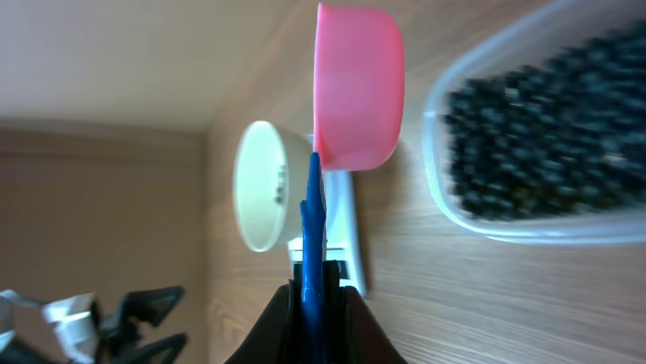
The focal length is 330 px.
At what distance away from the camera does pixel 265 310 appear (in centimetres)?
7.5

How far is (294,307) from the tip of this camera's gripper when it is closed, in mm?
15

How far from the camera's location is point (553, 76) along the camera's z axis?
0.638 feet

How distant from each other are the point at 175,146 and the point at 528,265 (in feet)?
3.589

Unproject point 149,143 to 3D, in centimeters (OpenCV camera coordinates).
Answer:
(-55.3, -12.5, 106.2)

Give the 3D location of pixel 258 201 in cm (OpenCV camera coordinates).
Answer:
(-9.1, 3.0, 49.5)

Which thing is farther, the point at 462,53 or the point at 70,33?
the point at 70,33

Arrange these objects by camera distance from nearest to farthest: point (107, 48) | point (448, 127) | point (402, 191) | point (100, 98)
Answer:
point (448, 127)
point (402, 191)
point (107, 48)
point (100, 98)

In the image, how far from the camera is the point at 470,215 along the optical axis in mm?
206

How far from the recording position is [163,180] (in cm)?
106.8

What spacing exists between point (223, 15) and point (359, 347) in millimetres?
636

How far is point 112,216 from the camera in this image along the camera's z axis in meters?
0.974

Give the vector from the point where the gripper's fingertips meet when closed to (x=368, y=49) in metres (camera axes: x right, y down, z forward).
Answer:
(0.019, -0.085, 0.028)

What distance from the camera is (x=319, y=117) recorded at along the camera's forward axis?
4.93 inches

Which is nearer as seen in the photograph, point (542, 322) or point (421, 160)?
point (542, 322)

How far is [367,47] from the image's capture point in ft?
0.404

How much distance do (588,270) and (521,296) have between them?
0.051m

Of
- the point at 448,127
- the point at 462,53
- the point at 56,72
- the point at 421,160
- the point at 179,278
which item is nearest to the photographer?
the point at 448,127

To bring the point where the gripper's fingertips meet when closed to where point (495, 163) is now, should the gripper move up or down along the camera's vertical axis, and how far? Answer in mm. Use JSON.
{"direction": "up", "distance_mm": 46}

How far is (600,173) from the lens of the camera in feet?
0.572

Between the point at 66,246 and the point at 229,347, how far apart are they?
0.538m

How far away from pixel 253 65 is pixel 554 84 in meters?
0.640

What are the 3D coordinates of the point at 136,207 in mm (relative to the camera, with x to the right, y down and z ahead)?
(-570, 82, 1015)

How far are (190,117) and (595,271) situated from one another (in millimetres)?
1020

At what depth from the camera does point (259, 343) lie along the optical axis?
0.062 m

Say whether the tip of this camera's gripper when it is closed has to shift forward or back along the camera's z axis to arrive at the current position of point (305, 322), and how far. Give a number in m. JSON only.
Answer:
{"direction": "back", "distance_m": 0.018}

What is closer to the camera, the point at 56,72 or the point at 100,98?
the point at 56,72
